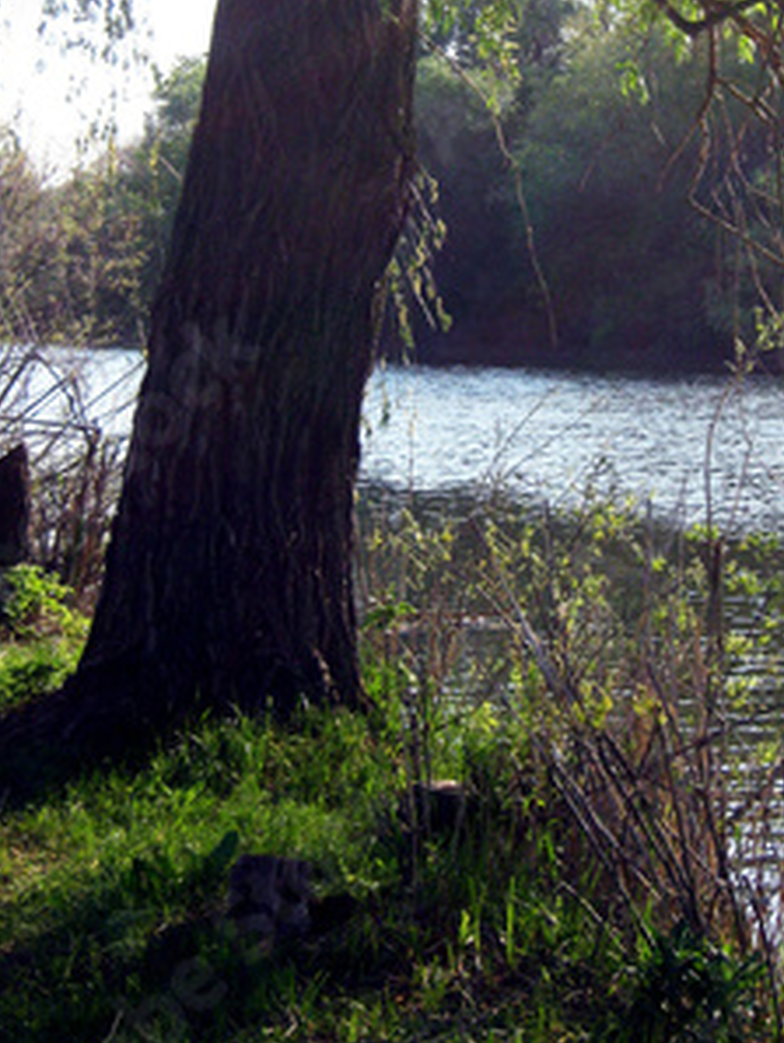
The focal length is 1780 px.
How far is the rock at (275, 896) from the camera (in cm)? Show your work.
Opposite edges: (227, 896), (313, 896)
Actual span ≈ 22.4 cm
Apparent span = 313 − 227 = 86 px
Depth = focal length × actual span ÷ apparent span = 1780 × 22.4 ÷ 86 = 463.6 cm
